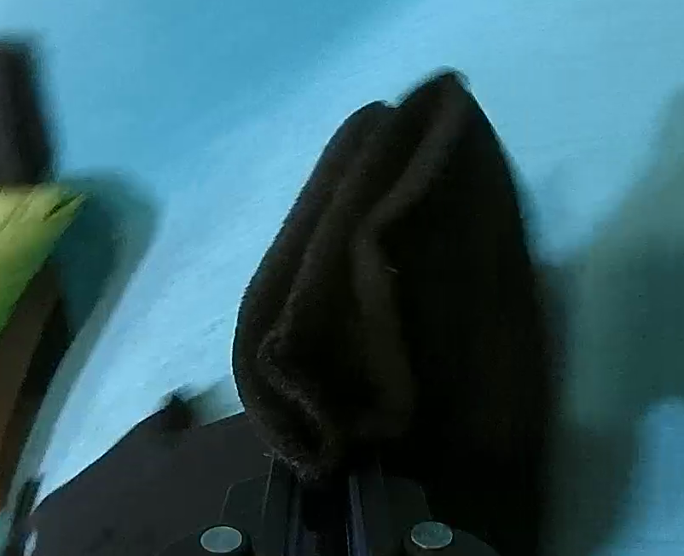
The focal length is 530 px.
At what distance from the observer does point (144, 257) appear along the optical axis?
0.70 meters

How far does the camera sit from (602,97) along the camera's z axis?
0.22 meters

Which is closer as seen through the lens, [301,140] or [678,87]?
[678,87]

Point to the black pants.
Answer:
(391,260)

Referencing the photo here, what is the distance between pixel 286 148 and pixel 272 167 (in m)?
0.02

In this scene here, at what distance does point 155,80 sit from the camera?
629 millimetres

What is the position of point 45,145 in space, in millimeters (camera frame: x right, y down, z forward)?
(-466, -216, 725)

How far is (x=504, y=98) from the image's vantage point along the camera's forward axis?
28.2 cm

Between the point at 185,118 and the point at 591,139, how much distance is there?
1.855ft

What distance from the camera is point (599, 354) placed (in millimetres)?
164

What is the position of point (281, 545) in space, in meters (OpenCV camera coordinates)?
(-0.009, 0.043, 0.077)

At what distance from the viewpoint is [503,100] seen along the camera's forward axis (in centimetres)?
28.2

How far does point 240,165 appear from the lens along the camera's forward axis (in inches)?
22.96

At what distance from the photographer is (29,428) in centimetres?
72.8

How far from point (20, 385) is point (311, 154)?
63.8cm

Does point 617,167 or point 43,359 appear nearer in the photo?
point 617,167

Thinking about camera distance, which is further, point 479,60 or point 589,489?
point 479,60

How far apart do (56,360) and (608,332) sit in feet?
2.92
